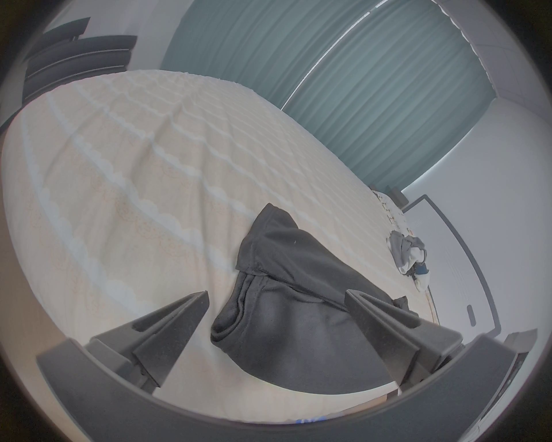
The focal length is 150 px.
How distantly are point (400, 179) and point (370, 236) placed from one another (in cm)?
166.2

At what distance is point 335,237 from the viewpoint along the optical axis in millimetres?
296

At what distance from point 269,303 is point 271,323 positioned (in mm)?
19

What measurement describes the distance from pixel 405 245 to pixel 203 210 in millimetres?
773

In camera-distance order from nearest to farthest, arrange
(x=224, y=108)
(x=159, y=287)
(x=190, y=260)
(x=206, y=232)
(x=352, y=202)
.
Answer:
1. (x=159, y=287)
2. (x=190, y=260)
3. (x=206, y=232)
4. (x=224, y=108)
5. (x=352, y=202)

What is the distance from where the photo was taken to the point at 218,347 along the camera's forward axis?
8.9 centimetres

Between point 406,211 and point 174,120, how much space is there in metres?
1.939

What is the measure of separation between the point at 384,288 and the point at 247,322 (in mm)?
385

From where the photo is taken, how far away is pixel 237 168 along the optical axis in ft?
0.772

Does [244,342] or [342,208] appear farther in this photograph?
[342,208]

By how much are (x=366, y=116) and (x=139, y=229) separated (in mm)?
1767

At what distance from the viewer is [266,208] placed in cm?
20.2

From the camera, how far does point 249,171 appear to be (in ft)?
0.818

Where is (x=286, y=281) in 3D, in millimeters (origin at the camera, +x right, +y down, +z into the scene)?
(12, 62, 148)

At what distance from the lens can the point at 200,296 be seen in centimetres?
8.2

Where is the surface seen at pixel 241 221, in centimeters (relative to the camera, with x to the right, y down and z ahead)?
(-4.1, 0.0, 18.0)

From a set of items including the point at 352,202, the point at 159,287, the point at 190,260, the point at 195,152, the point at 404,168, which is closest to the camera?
the point at 159,287

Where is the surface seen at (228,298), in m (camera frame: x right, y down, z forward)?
(-0.041, 0.069, 0.121)

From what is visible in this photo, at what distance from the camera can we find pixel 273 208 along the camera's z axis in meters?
0.207

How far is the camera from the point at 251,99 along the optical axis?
0.671 metres

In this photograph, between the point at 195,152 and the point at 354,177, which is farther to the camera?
the point at 354,177

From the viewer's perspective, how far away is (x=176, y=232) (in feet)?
0.413

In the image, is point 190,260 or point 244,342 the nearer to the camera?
point 244,342
